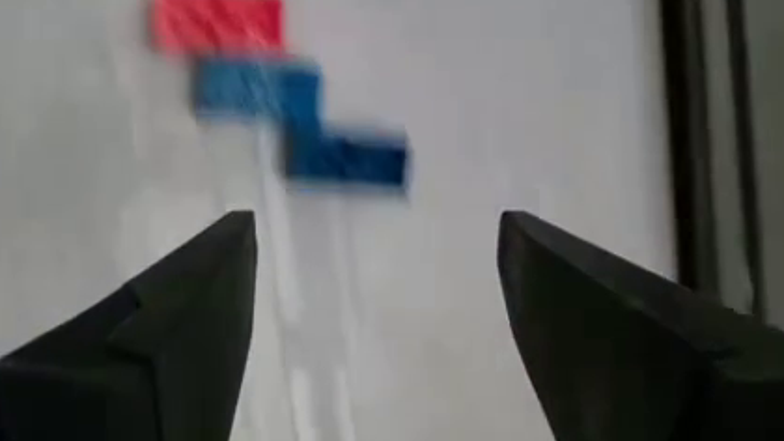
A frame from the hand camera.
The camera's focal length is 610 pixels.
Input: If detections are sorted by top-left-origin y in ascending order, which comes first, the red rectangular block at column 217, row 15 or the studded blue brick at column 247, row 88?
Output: the red rectangular block
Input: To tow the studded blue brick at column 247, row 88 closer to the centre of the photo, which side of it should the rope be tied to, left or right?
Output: right
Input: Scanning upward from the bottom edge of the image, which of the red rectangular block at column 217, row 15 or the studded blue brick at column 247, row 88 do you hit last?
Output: the red rectangular block
